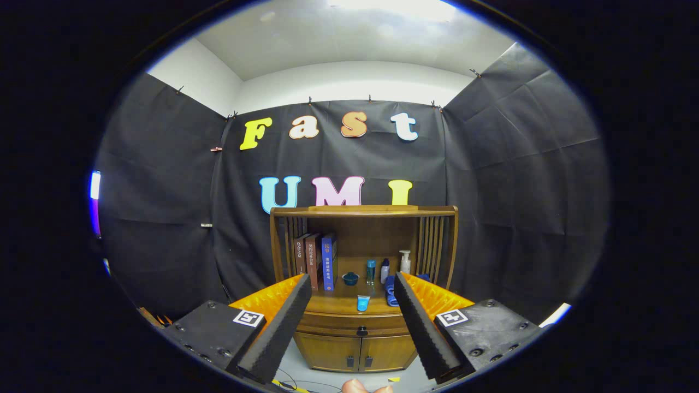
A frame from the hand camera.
How much farther away does point [424, 150] sit than point [260, 304], in cm?
112.2
Find the distance between point [330, 331] and the camera. Report lengths in cm.
45.5
which is nearer, point [271, 179] or point [335, 305]
point [335, 305]
Between point [271, 179] and point [260, 304], how far is it, in cm?
123.8
